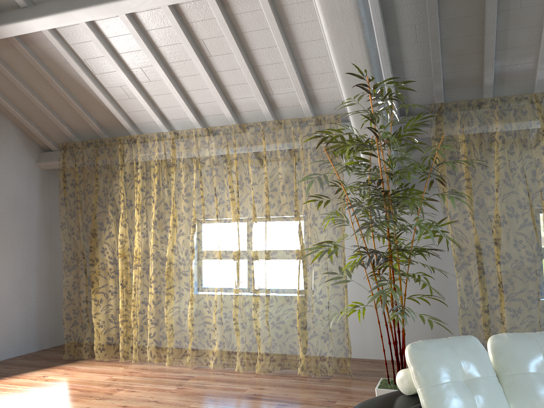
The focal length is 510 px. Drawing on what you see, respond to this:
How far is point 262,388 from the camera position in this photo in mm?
4615

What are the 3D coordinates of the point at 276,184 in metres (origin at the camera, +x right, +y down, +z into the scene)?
(0.11, -0.50, 13.43)

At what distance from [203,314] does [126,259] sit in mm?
10656

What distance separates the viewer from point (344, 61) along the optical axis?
392 centimetres

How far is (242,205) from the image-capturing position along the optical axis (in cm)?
1393

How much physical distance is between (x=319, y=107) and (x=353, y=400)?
9.23 feet

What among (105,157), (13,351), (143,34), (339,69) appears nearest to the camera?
(339,69)

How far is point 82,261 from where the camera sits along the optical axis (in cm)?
1574

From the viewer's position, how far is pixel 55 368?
554 centimetres

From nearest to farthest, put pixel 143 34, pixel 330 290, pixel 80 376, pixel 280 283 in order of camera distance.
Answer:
pixel 143 34 → pixel 80 376 → pixel 330 290 → pixel 280 283

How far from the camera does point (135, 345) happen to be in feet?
66.9

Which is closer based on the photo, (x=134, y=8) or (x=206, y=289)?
(x=134, y=8)

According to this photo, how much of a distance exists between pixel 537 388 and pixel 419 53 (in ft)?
9.67

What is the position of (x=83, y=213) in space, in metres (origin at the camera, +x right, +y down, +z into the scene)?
(-5.93, 0.31, 16.18)

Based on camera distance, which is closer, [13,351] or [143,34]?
[143,34]

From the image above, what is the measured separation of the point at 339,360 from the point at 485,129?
597cm

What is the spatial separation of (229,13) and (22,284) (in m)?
4.21

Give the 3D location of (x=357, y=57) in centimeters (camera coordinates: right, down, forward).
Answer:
(64, -110, 386)

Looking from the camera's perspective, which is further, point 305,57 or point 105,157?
point 105,157

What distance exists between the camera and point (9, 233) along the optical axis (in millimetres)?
6148

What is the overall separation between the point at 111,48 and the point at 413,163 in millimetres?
3111

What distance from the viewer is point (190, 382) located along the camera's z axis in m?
4.88

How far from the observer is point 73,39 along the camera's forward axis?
4.90m
